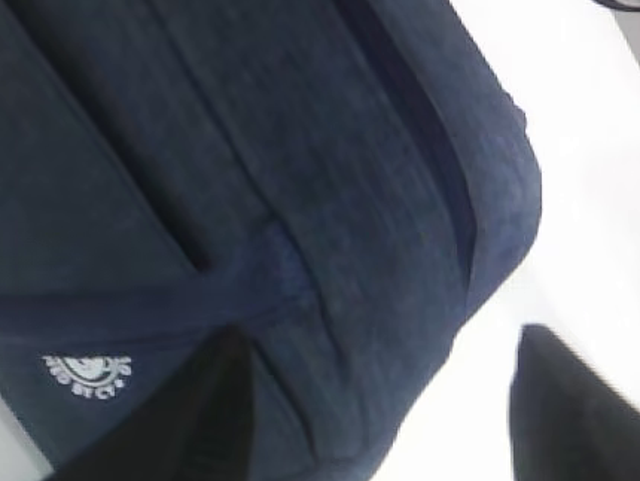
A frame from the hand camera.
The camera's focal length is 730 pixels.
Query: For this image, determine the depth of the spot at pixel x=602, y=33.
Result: 66.1 cm
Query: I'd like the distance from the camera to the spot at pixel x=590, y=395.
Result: 9.3 cm
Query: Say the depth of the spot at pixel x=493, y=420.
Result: 43.4 cm
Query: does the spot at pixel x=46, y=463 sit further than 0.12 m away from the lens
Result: yep
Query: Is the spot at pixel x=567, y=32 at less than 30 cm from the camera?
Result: nope
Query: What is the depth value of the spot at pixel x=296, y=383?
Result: 17.9 cm
